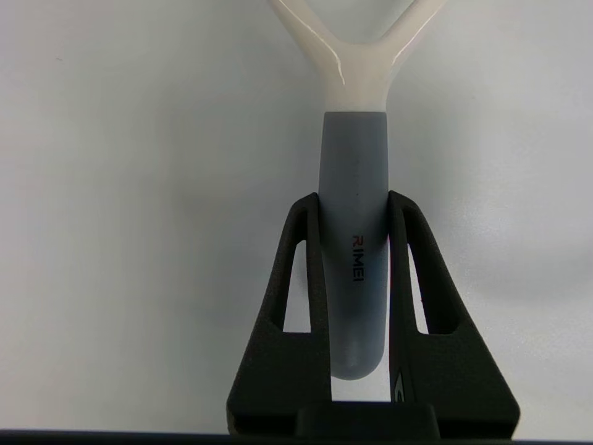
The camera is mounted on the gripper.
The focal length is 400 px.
**Question:** Let me know the depth of the peeler at (353,235). In centimeters, please. Answer in a sentence.
**Answer:** The camera is 12.3 cm from the peeler at (353,235).

**Question:** In the actual world, pixel (278,151) is how far from the peeler at (353,235) (centimeters)? Tell me briefly.
**Answer:** About 4.2 cm apart.

**Question:** Now find how far pixel (217,227) is from pixel (78,271). In centimeters, please. Answer in a sentence.
**Answer:** They're about 5.8 cm apart.

